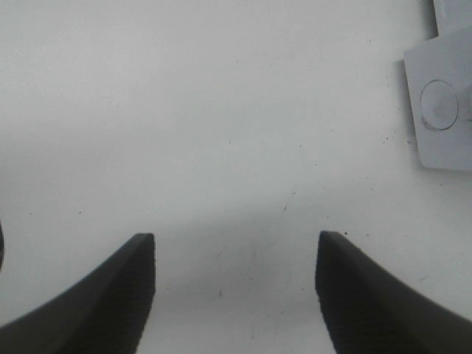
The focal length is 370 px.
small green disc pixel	not in view
